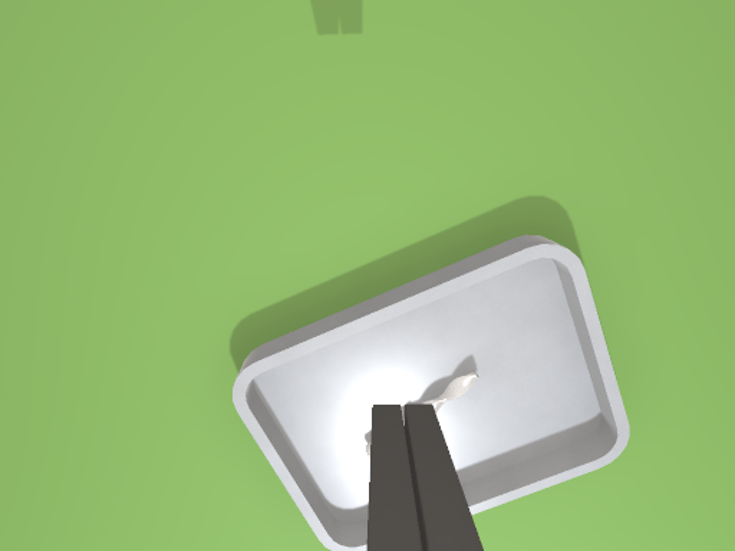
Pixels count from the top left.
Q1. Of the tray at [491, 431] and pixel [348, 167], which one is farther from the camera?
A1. The tray at [491, 431]

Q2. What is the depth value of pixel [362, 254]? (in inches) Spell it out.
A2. Eight inches

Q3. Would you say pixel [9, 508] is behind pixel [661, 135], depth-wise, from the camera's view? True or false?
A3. True

